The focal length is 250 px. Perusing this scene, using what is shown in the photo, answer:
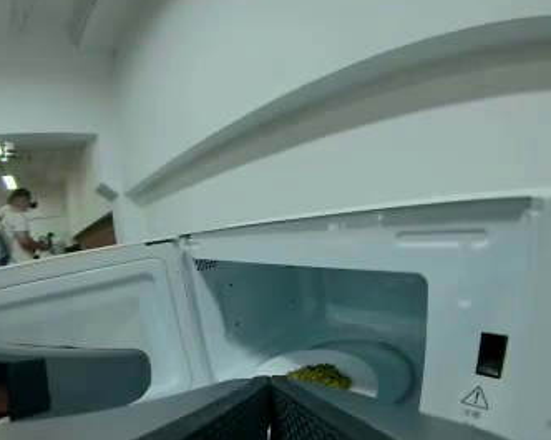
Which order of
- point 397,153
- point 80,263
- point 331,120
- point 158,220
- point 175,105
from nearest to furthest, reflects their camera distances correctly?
point 80,263, point 397,153, point 331,120, point 175,105, point 158,220

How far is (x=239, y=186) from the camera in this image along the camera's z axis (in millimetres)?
1356

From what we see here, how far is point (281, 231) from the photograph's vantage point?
0.178 meters

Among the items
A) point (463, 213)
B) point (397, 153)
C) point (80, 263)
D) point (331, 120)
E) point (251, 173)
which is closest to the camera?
point (463, 213)

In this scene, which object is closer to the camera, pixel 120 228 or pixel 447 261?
pixel 447 261

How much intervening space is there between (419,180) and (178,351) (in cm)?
85.2

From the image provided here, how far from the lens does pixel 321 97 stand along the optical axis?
3.157 feet

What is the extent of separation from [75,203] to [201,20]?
414.2 cm

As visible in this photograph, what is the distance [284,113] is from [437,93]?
0.613 meters

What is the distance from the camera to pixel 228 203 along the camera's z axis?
143.1 centimetres

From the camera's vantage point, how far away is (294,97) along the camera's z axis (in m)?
0.959

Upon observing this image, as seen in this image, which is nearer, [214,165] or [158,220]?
[214,165]

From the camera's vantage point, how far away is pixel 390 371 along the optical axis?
27.3 cm

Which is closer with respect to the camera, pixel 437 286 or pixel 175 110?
pixel 437 286

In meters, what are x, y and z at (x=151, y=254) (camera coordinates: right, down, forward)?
(-0.155, 0.041, 0.292)

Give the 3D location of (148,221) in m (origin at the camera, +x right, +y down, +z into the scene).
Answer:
(-1.197, -0.002, 2.228)

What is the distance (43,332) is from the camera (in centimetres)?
21.1

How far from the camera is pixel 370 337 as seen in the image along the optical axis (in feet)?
1.203

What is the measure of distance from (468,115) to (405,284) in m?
0.667

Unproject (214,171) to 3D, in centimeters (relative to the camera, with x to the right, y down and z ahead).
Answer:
(-36.2, -29.3, 148.9)

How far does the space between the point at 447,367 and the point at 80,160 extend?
4.714m

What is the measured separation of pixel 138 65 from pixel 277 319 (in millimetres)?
2355

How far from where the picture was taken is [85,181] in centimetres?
329.6
